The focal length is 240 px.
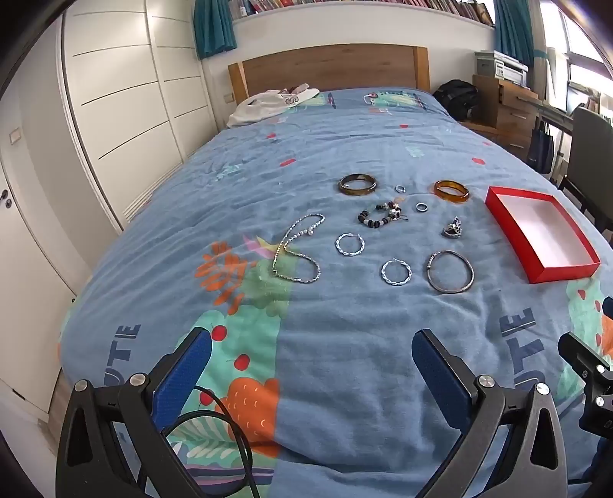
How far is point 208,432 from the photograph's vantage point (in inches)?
7.21

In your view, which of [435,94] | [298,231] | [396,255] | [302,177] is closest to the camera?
[396,255]

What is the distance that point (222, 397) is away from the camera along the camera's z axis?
0.683 feet

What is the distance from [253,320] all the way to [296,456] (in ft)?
0.543

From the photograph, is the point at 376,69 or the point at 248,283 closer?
the point at 248,283

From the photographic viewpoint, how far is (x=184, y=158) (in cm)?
131.6

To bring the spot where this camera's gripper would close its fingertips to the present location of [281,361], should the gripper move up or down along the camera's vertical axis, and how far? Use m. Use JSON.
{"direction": "down", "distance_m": 0.070}

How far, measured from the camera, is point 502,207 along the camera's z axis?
0.293 meters

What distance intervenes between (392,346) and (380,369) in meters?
0.028

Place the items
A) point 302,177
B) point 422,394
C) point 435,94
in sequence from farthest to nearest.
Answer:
point 435,94
point 302,177
point 422,394

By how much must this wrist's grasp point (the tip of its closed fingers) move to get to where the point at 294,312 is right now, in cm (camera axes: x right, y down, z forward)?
(-2.0, 2.4, 13.8)

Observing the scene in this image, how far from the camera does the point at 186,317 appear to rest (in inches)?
11.37

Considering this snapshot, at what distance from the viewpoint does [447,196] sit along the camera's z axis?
1.232ft

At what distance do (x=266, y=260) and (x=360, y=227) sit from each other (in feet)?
0.489

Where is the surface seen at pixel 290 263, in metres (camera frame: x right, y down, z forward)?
(-0.029, 0.004, 0.323)

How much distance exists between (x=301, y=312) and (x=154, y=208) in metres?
0.582

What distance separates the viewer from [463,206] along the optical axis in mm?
352

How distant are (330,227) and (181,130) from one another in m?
1.519

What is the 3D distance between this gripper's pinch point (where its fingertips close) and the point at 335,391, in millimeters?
116

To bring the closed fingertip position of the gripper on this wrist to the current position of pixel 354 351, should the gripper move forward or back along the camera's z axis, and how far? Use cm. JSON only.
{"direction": "forward", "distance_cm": 9.4}

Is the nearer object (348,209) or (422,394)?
(422,394)

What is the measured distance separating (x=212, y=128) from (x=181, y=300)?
1.928m

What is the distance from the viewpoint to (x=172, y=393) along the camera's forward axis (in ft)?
0.217

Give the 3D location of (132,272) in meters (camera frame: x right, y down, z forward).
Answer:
(-0.360, 0.022, 0.375)

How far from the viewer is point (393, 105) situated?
111.1 cm

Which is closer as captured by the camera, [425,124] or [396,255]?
[396,255]

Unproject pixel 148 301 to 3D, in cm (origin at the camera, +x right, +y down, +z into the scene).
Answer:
(-26.8, 6.6, 31.6)
